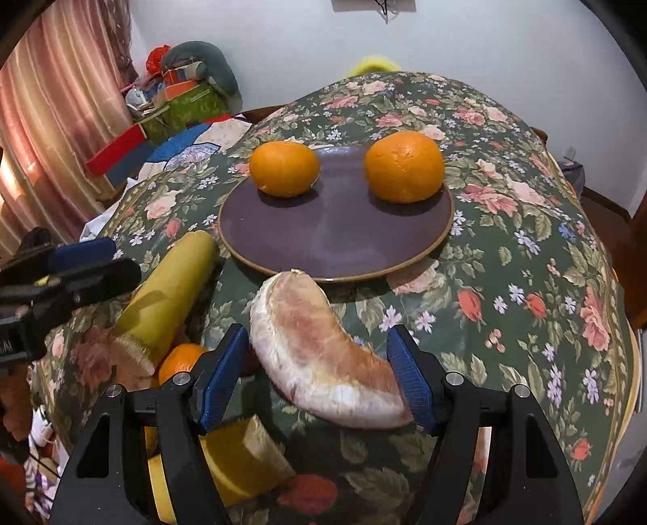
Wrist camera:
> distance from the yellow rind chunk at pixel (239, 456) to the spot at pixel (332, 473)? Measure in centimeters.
4.6 centimeters or so.
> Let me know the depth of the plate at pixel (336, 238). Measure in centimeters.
Around 18.1 centimeters.
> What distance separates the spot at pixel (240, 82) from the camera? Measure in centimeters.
I'd estimate 124.2 centimeters.
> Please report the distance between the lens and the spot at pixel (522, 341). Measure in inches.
The camera is 4.3 inches from the spot at pixel (522, 341).
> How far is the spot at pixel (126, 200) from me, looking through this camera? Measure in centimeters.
Roughly 33.5 centimeters.
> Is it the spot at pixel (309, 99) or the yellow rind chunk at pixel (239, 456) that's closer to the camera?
The yellow rind chunk at pixel (239, 456), it seems.
